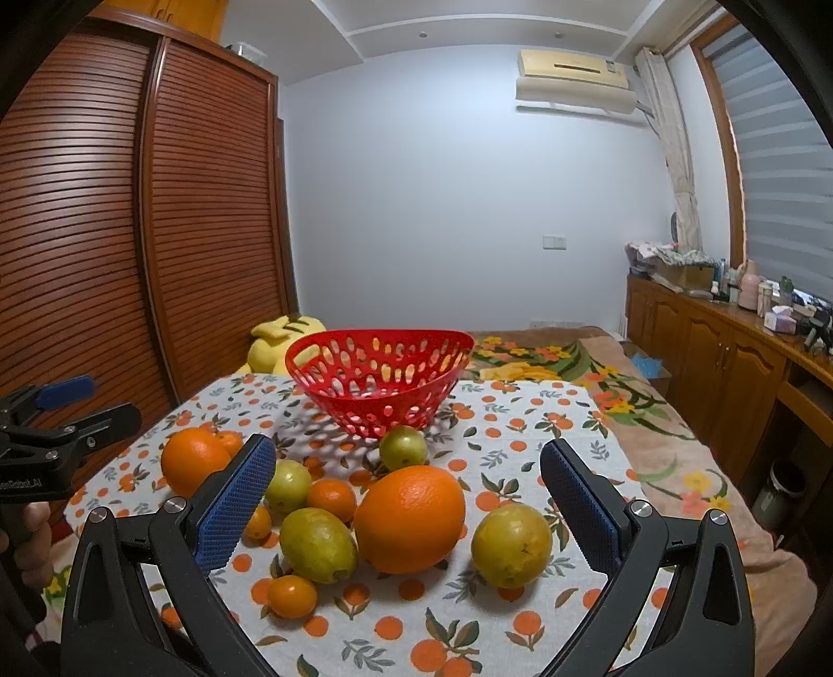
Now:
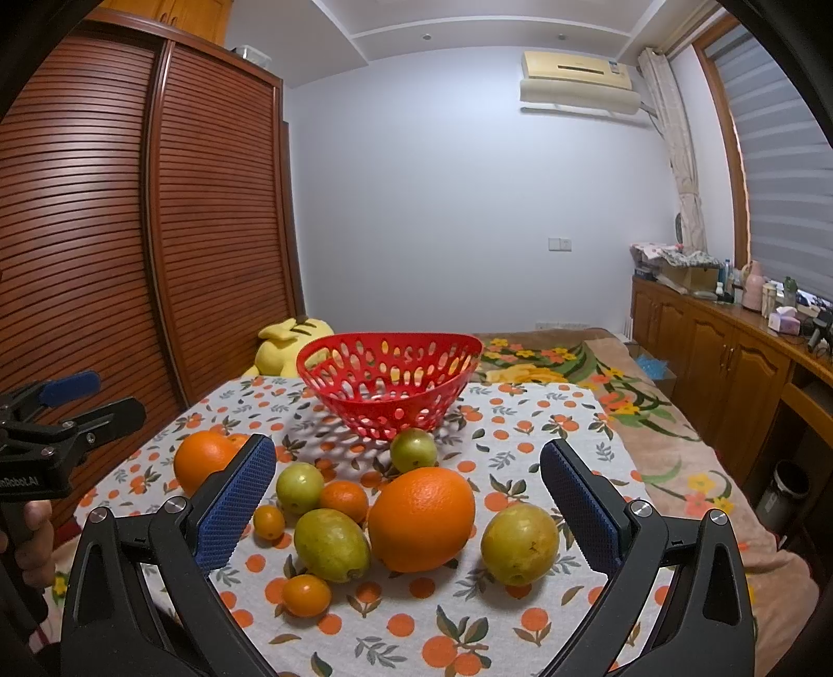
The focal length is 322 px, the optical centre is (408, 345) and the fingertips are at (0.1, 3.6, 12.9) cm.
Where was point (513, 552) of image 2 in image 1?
[505, 554]
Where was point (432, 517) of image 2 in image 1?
[421, 517]
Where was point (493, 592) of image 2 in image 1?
[484, 595]
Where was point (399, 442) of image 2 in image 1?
[388, 440]
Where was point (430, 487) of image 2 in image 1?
[418, 486]
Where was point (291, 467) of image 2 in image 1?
[279, 465]
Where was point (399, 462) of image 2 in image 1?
[388, 460]
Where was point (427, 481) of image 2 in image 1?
[414, 480]
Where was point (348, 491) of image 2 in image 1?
[335, 490]
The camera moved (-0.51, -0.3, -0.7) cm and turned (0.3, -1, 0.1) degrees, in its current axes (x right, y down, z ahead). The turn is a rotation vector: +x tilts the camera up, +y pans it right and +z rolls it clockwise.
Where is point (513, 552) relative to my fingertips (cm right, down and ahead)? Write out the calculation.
In image 1: (505, 554)
Lens distortion: too large to triangulate
Estimated depth: about 17.7 cm
Right of the camera: about 7.2 cm
Down from the camera: about 14.1 cm
From the fingertips = (right, down, depth) - fingertips = (7.2, 14.1, 17.7) - (0.1, 3.6, 12.9) = (7.1, 10.5, 4.8) cm
If I closed now, would that point be between the fingertips? no
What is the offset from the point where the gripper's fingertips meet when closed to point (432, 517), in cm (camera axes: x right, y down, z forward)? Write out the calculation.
In image 1: (421, 517)
Lens distortion: too large to triangulate
Estimated depth: about 19.8 cm
Right of the camera: about 1.7 cm
Down from the camera: about 11.9 cm
From the fingertips = (right, down, depth) - fingertips = (1.7, 11.9, 19.8) - (0.1, 3.6, 12.9) = (1.6, 8.3, 6.9) cm
If I closed now, would that point be between the fingertips? no
